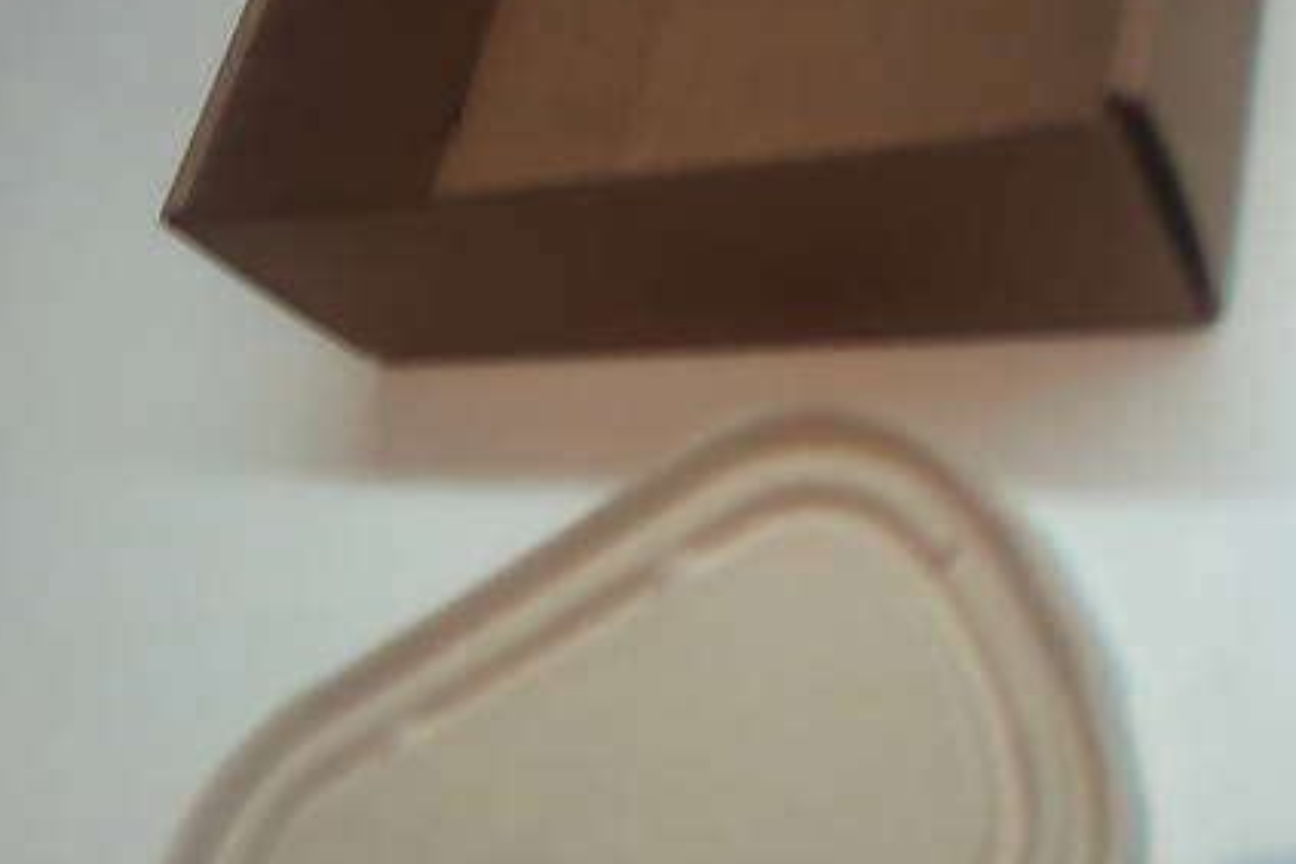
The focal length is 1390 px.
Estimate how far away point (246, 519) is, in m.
0.346
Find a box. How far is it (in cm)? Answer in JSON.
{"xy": [727, 72], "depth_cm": 32.2}
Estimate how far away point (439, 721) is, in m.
0.286
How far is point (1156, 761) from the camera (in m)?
0.222
